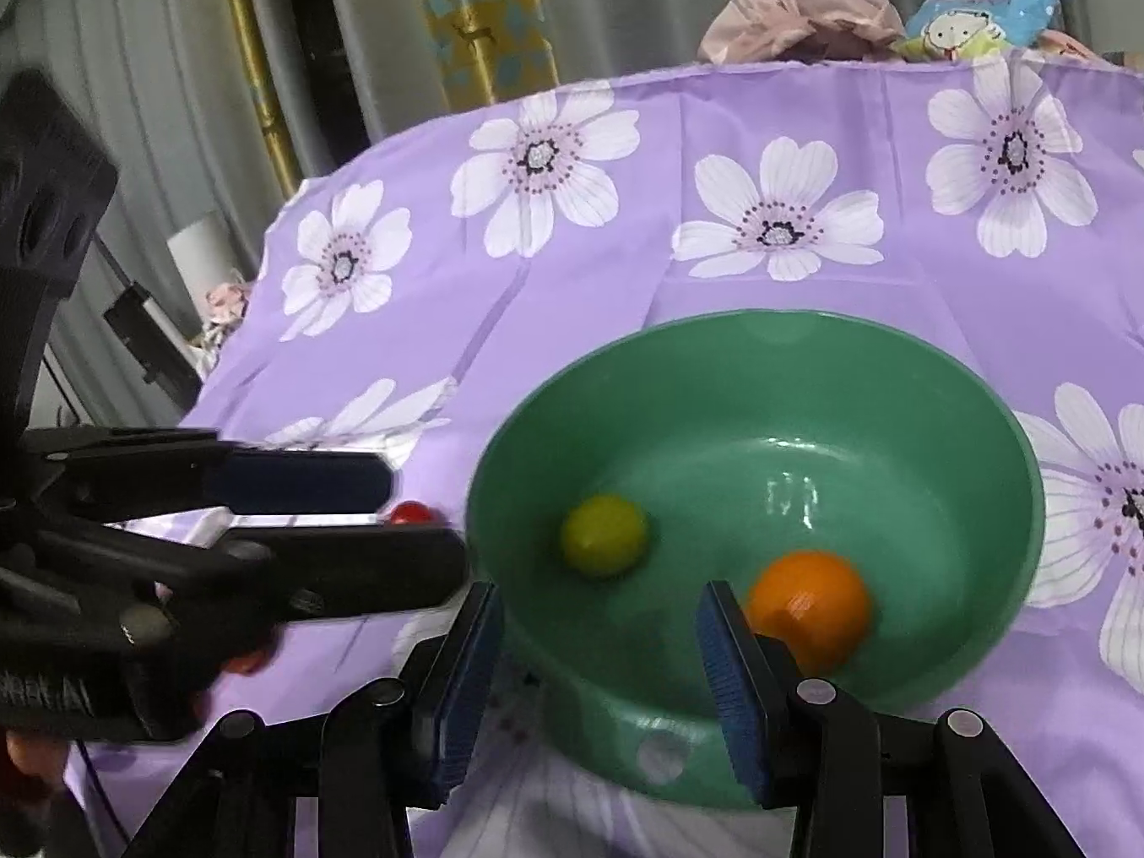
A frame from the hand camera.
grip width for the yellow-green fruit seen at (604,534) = 3.7 centimetres.
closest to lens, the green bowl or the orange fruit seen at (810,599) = The orange fruit.
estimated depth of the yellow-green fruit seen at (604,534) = 21.6 centimetres.
